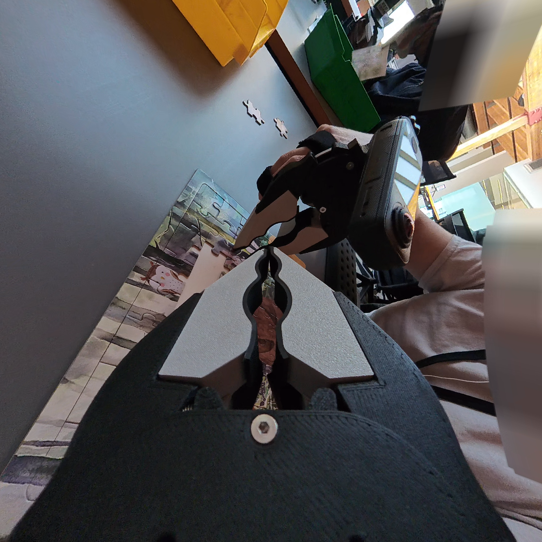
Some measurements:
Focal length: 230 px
Is the distance from the camera to point (174,356) smaller than the distance from the camera to point (222,208)? (Y/N) Y.
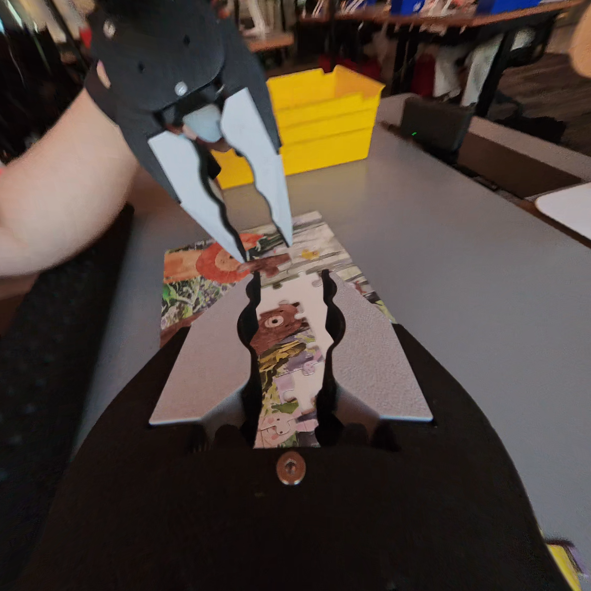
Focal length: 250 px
Is the distance from the camera to point (87,181) smaller than the distance from the camera to point (211,90)? (Y/N) N.
